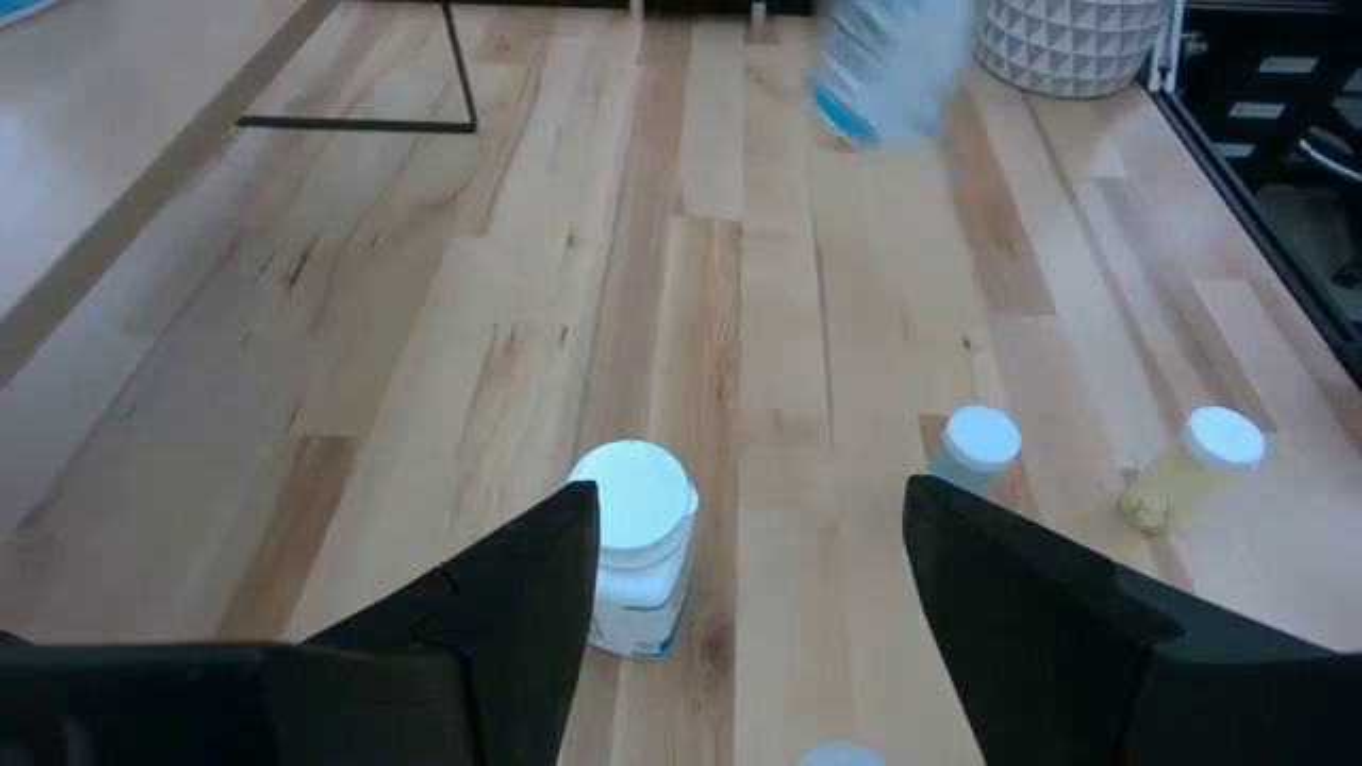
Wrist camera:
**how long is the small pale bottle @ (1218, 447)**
6.5 cm

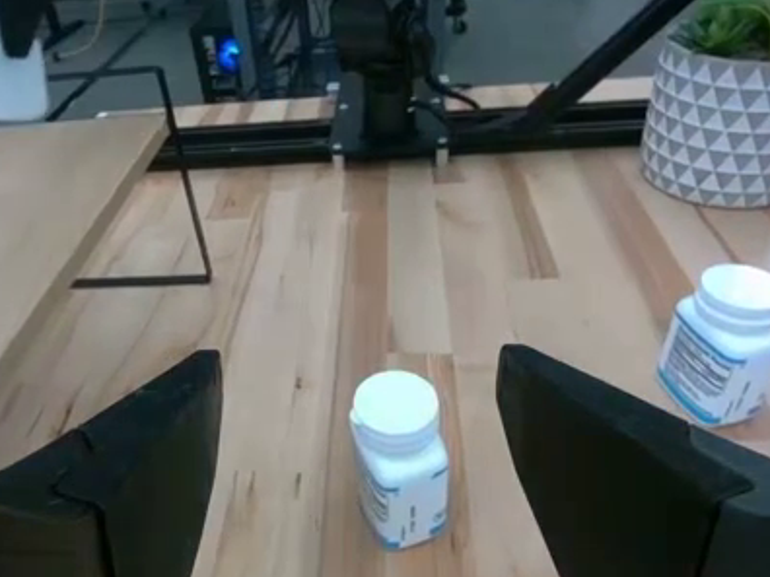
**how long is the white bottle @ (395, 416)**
9.1 cm

